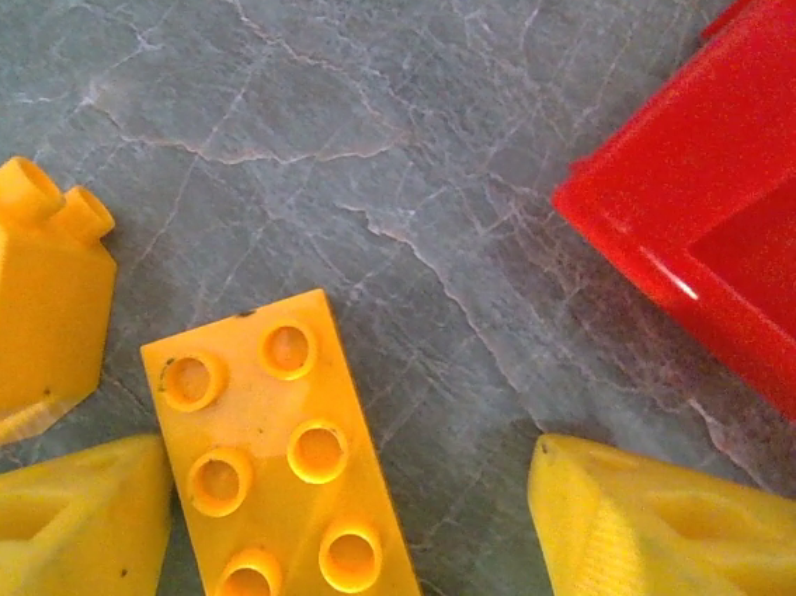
Sliding the small yellow sloped plastic brick seen at <7, 272> straight sideways out of the frame, which way is the longer trip, right or left?

right

To pan the camera from the small yellow sloped plastic brick seen at <7, 272> toward the yellow plastic block-shaped lego seen at <282, 490>, which way should it not turn, right or left?

left

